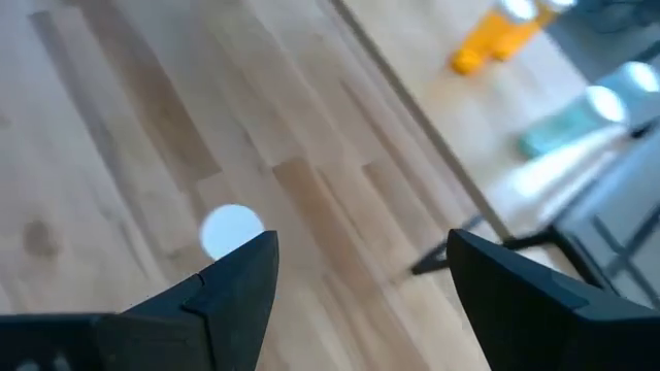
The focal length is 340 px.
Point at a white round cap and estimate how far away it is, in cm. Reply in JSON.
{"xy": [232, 226], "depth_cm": 25.3}
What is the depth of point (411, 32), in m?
0.270
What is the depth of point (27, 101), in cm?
29.8
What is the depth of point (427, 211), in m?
0.388
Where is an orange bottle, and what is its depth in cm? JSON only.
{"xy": [493, 26], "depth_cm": 22.9}
